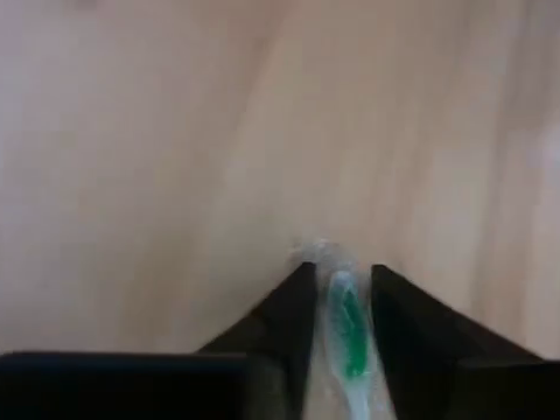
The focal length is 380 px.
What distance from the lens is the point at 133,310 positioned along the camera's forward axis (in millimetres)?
93

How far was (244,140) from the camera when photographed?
107 mm

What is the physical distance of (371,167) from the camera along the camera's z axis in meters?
0.12

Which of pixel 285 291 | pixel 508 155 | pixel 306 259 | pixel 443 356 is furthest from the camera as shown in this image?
pixel 508 155

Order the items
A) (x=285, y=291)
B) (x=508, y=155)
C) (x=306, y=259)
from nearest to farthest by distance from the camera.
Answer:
(x=285, y=291), (x=306, y=259), (x=508, y=155)

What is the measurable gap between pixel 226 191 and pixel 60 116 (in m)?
0.04

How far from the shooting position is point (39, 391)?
3.8 centimetres

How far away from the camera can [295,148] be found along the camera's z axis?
0.11 meters

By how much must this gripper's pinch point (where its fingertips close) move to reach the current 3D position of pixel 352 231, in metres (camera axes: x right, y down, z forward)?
(0.004, -0.014, 0.004)

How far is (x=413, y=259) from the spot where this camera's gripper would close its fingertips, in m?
0.03

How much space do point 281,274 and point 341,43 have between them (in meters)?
0.08

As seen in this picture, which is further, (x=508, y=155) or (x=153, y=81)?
(x=508, y=155)

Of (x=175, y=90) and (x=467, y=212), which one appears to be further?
(x=467, y=212)

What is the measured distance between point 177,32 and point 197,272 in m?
0.07

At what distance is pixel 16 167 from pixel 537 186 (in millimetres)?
167

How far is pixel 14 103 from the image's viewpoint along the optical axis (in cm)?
9.2

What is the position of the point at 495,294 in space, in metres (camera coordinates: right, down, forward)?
(0.075, 0.029, 0.125)

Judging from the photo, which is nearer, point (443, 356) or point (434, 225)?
point (443, 356)

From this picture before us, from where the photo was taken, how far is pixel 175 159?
10.1 cm

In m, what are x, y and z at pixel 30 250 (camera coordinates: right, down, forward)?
(-0.056, 0.009, 0.089)

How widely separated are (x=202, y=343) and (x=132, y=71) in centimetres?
7.2

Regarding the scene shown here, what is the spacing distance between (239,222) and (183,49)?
5.0 centimetres

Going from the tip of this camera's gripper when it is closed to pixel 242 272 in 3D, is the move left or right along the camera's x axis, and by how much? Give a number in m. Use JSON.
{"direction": "left", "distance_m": 0.028}

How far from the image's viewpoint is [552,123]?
0.15 meters

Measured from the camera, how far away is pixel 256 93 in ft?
0.36

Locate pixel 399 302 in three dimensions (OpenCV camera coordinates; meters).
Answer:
(0.025, 0.020, 0.078)

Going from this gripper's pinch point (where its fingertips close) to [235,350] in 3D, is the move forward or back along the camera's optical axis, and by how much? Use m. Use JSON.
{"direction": "back", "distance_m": 0.049}
